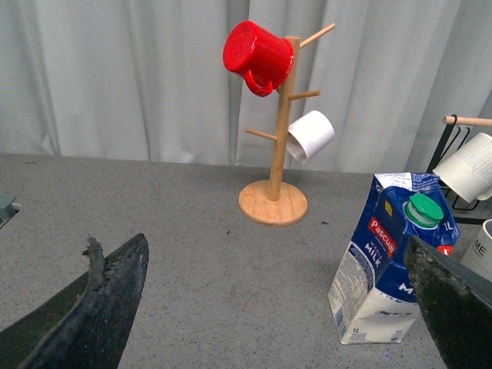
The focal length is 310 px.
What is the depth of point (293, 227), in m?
0.533
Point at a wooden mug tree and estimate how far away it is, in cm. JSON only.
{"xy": [270, 201], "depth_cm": 56.8}
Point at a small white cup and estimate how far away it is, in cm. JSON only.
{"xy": [311, 132], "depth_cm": 49.5}
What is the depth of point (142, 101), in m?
0.624
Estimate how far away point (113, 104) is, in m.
0.622
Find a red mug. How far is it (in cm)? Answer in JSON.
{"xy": [255, 54], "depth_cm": 37.2}
